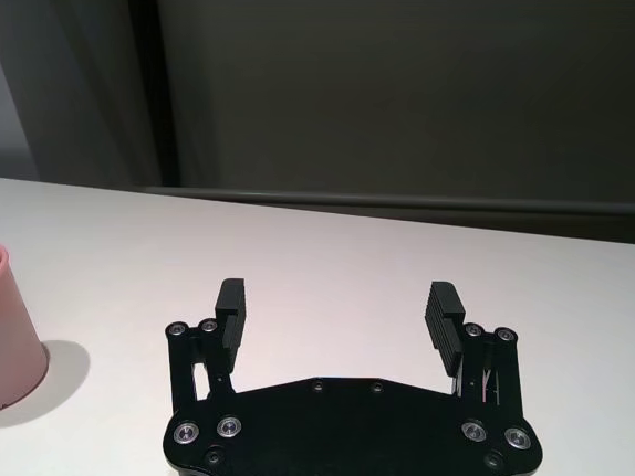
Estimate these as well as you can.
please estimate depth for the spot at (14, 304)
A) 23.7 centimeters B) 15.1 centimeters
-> A)
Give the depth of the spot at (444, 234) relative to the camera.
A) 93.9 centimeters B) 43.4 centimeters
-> B)
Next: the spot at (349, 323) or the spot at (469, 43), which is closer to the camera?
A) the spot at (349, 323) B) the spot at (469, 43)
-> A)
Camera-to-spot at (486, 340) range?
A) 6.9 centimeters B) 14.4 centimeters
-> B)
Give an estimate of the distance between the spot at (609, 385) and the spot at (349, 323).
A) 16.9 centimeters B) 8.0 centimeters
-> A)
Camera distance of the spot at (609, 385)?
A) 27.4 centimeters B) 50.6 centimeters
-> A)
